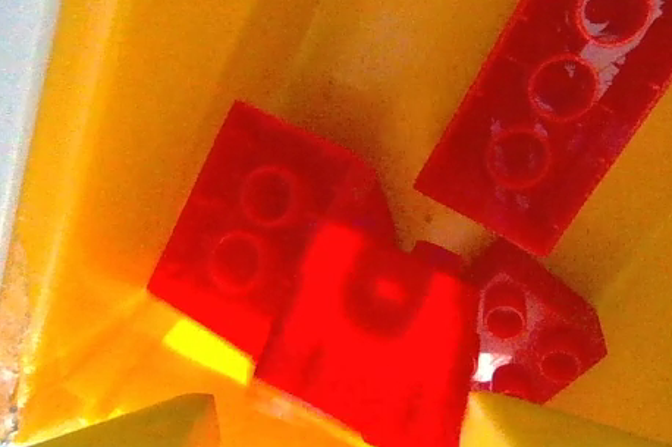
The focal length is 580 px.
The white bin at x=21, y=71: how far in front of the fingers, along the direction the hand points? Answer in m.
0.010 m
How far is the long brick at x=586, y=71 from the tool's pointing line, up or down, in the wrist camera image? Answer in m.
Up: 0.048 m
Lateral shift needed to align the end effector with the white bin at x=21, y=71? Answer in m.
Left: 0.044 m
Test item: indicate whether the long brick at x=586, y=71 is located left or right of the gripper.
Right
Please find the distance between the red brick at x=366, y=342 and the gripper's fingertips. Answer in m.
0.027 m
In the approach direction, what's the distance between the fingertips and the long brick at x=586, y=71? Answer in m.
0.037 m
